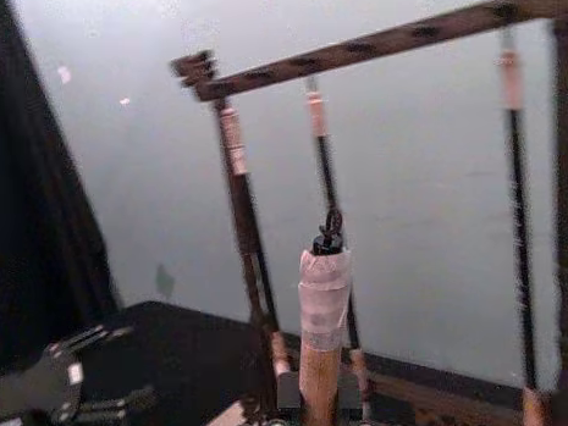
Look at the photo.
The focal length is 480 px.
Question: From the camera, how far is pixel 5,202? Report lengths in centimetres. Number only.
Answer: 93.8

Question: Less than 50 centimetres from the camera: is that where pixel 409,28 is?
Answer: yes

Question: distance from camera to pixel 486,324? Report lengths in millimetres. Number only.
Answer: 475

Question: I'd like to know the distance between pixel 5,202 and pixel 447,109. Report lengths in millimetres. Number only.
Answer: 853

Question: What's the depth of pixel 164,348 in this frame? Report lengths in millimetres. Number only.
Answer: 716

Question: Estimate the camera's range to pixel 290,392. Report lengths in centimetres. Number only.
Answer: 14.4

